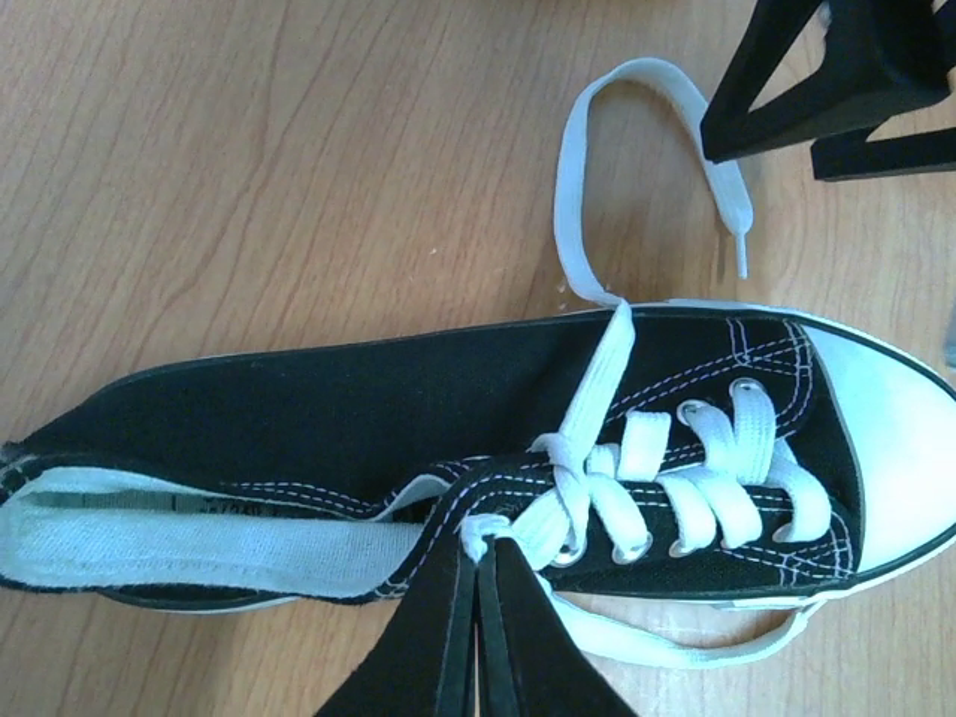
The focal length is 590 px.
How far is the shoe at (695,451) from the end effector fingertips? In cm, please.
Around 7.2 cm
Depth to the toe cap, please. In cm, please.
Around 16.1 cm
Which way is the toe cap from the fingertips, left or right, and how far? In cm, please.
11.7 cm to the right
